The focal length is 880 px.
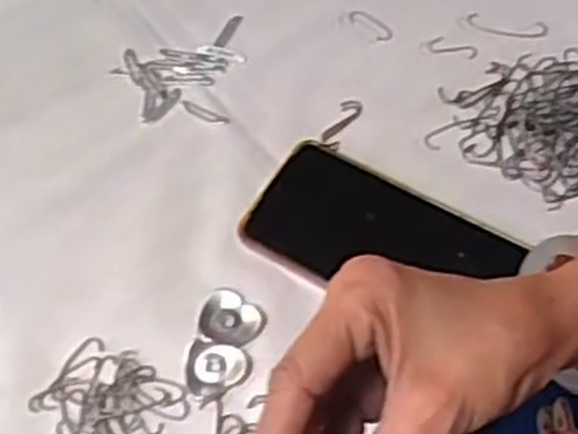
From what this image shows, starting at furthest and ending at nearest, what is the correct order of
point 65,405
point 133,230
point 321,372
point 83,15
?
1. point 83,15
2. point 133,230
3. point 65,405
4. point 321,372

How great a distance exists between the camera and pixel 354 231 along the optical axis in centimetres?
50.7

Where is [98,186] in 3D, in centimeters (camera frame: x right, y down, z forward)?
(-11.8, -1.9, 55.0)

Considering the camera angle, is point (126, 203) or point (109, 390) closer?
point (109, 390)

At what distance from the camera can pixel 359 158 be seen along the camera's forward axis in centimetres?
53.0

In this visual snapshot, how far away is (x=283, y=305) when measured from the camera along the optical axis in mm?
498

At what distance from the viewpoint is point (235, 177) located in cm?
53.7

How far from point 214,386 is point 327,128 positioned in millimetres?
175

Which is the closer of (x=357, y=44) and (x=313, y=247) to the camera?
(x=313, y=247)

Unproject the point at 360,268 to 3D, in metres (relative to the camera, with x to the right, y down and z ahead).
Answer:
(0.024, 0.017, 0.288)

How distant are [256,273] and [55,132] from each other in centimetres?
17.0

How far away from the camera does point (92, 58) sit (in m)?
0.594

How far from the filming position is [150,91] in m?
0.576

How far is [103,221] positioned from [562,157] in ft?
0.915

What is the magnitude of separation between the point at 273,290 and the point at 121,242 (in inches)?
3.85

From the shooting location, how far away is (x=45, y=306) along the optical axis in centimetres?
51.1

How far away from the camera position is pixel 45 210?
546mm

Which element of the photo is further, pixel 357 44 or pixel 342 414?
pixel 357 44

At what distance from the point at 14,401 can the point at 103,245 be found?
102 millimetres

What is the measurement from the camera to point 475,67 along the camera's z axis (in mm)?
556

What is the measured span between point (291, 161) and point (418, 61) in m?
0.111

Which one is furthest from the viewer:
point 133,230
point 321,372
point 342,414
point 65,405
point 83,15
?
point 83,15

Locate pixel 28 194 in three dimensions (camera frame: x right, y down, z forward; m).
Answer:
(-0.162, -0.014, 0.553)
